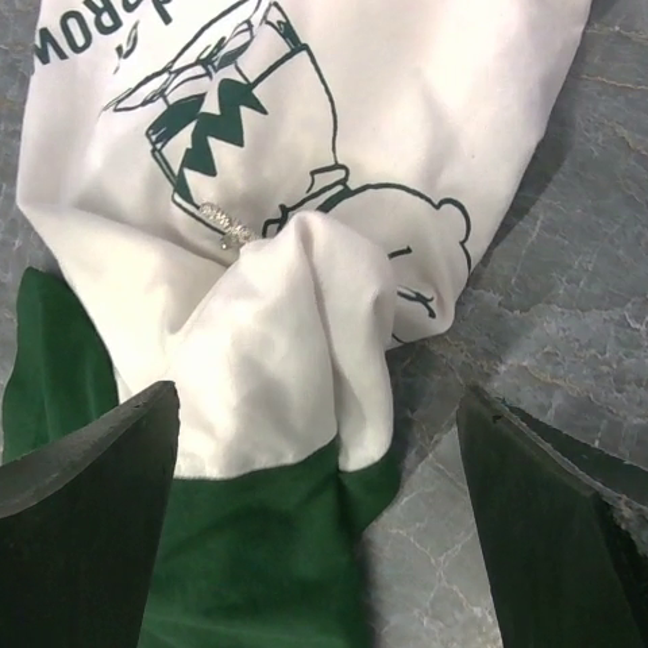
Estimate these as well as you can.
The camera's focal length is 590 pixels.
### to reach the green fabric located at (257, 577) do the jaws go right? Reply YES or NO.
NO

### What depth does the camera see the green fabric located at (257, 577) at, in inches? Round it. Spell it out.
eight inches

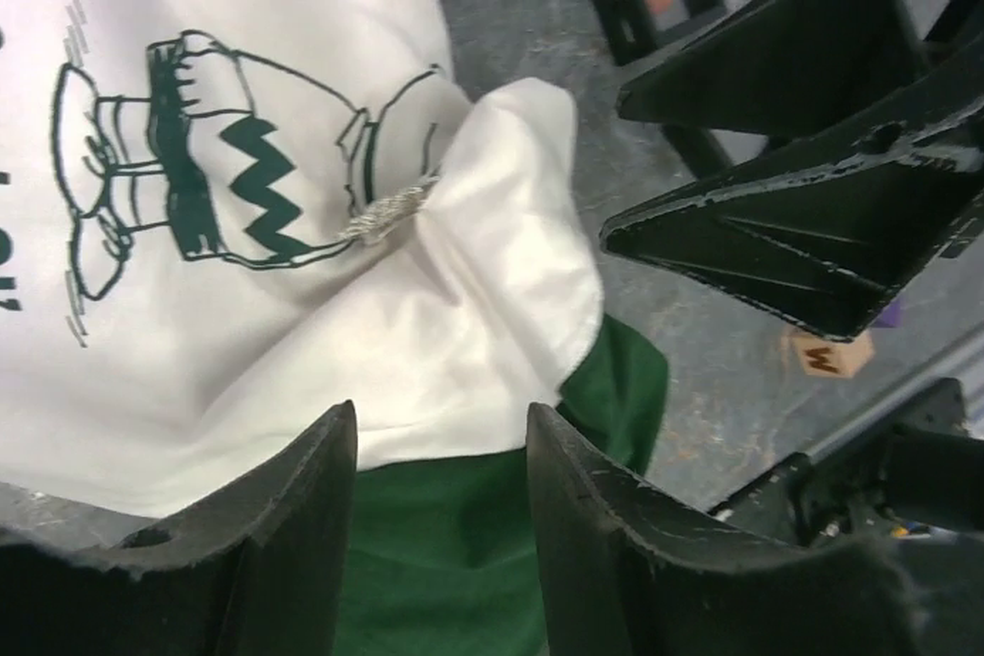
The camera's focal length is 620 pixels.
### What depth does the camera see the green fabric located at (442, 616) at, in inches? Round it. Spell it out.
eleven inches

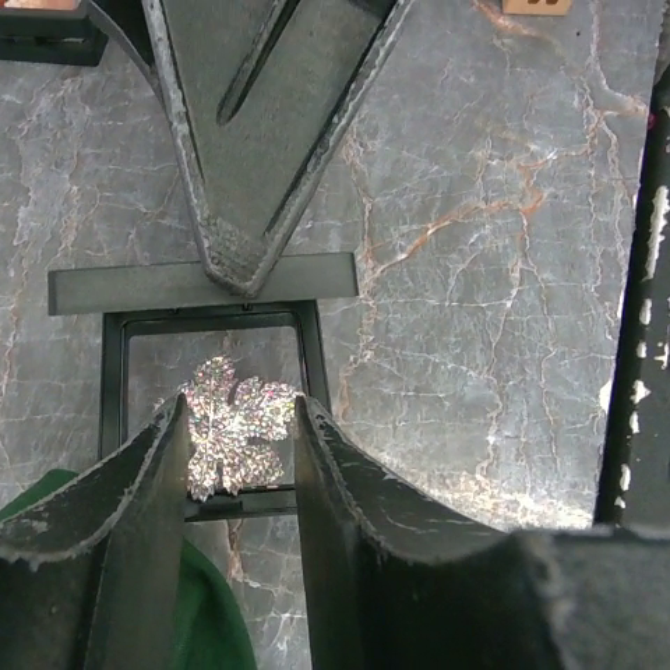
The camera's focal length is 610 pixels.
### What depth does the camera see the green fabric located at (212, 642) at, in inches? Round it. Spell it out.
seven inches

